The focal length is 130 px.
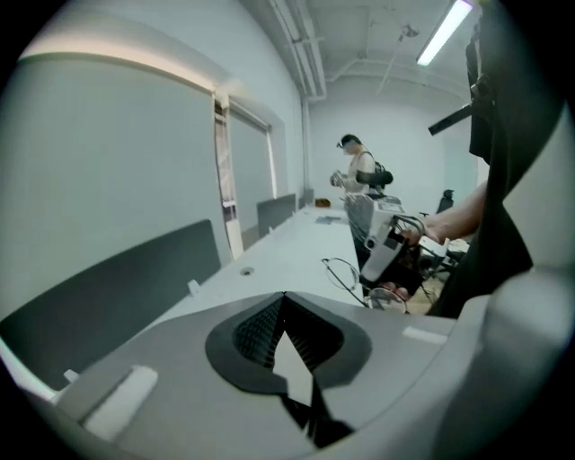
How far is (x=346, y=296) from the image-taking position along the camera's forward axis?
0.418 meters

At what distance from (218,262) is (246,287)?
0.563 ft

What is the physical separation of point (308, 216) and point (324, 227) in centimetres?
37.9

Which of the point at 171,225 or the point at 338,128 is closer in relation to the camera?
the point at 171,225

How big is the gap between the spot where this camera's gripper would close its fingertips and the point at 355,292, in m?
0.435

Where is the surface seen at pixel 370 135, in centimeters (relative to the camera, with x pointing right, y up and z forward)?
(135.9, 149.3, 171.3)

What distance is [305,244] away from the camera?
2.675ft

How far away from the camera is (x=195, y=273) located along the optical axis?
438 millimetres

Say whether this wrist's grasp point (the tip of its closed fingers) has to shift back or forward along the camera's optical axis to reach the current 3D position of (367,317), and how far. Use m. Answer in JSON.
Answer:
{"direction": "back", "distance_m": 0.046}

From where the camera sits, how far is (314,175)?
89.62 inches

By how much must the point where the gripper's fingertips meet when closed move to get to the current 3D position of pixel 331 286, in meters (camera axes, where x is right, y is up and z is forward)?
(0.163, -0.162, 0.364)

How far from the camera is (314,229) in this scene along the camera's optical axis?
1071 millimetres

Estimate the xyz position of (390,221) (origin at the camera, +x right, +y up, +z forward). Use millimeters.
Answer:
(181, 12, 201)

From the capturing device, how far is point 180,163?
0.485 metres

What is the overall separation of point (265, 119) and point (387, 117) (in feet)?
6.558

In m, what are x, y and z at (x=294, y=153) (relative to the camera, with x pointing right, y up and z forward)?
(0.112, 0.947, 1.577)

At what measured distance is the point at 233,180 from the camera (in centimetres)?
90.5

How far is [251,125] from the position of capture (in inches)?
38.56

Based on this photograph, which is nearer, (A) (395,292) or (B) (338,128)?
(A) (395,292)

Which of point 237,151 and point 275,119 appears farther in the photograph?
point 275,119

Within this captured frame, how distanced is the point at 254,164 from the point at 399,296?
1249 millimetres

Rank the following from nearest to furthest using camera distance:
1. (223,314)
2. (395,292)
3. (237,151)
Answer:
(223,314)
(395,292)
(237,151)

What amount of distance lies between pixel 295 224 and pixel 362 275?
1056 millimetres

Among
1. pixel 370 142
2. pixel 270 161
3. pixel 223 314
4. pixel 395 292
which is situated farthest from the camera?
pixel 370 142

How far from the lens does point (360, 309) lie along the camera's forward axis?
7.2 centimetres

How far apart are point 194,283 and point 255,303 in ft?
1.580

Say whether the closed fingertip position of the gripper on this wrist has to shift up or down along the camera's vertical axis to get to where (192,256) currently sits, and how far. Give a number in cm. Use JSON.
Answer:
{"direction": "down", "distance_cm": 4.6}
